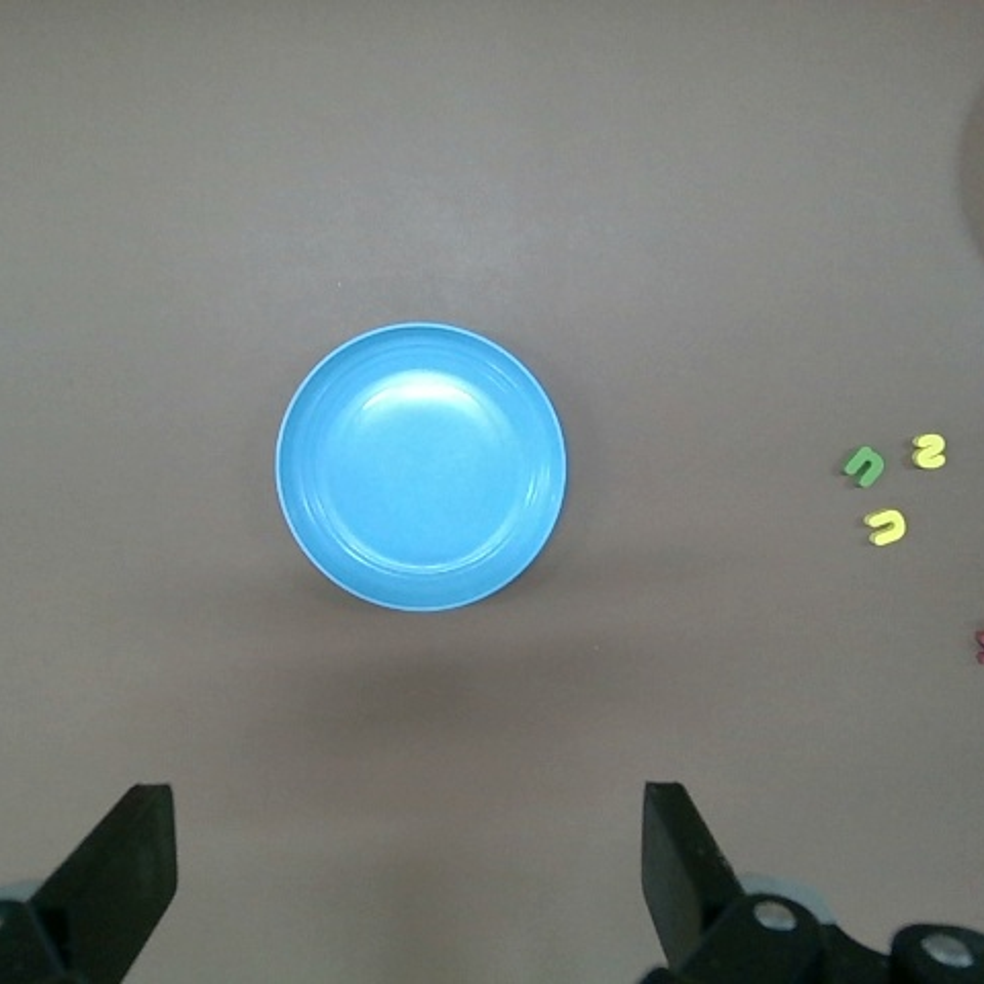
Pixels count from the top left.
in gripper frame, up/down to the blue plate located at (x=421, y=441), in centimetres? Answer in a sentence. -> In the gripper's frame, the blue plate located at (x=421, y=441) sits relative to its pointing line, up or down, at 6.9 centimeters up.
Camera-to-blue plate located at (x=421, y=441) range, in centimetres? Answer in a sentence. -> The scene depth at the blue plate located at (x=421, y=441) is 55.6 centimeters.
